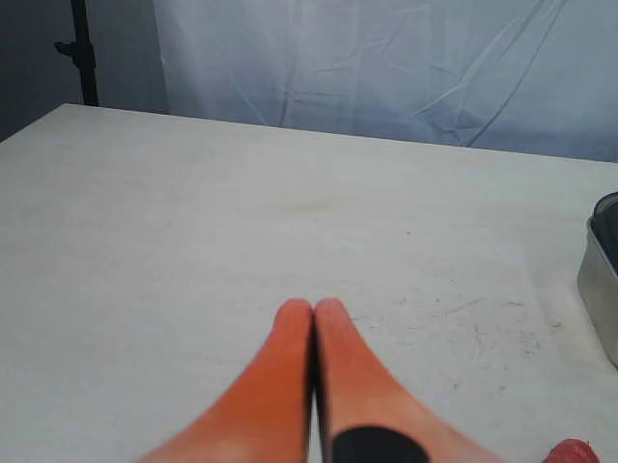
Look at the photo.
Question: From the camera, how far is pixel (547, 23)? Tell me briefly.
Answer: 63.2 centimeters from the camera.

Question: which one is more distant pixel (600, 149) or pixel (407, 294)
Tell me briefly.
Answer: Pixel (600, 149).

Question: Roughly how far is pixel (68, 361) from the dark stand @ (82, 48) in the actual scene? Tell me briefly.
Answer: Just about 54.2 centimeters.

